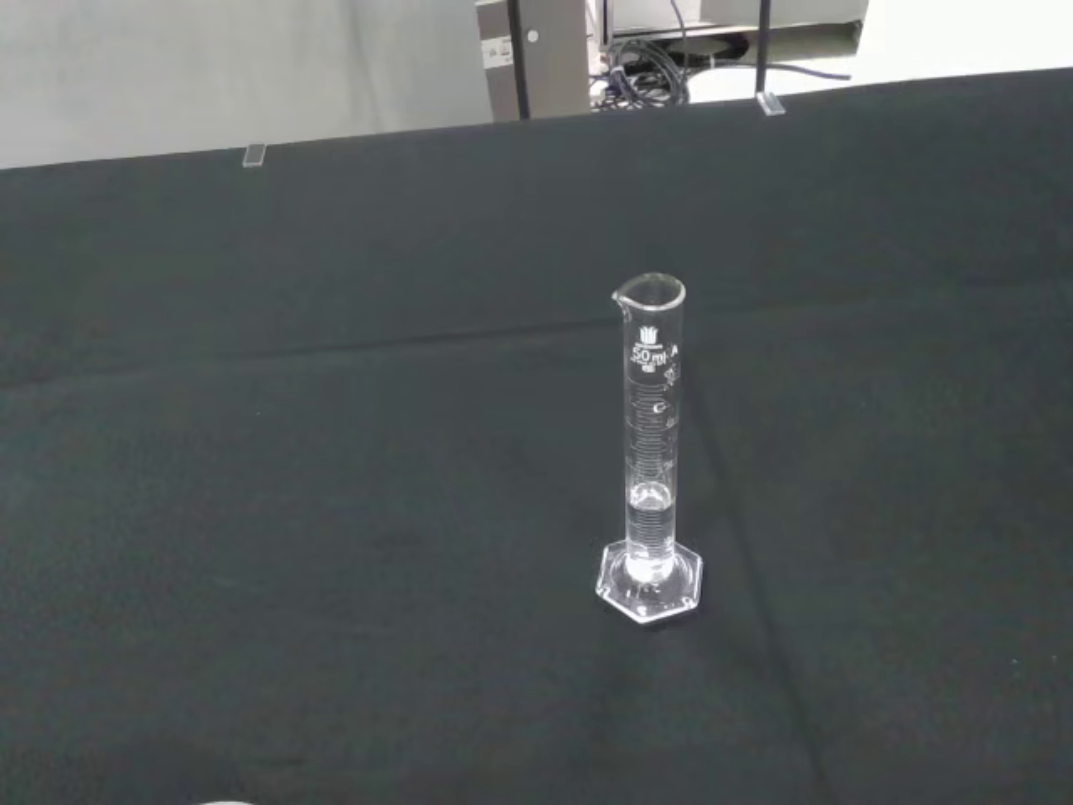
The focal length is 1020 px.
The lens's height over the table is 46cm.
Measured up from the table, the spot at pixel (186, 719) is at 0cm.
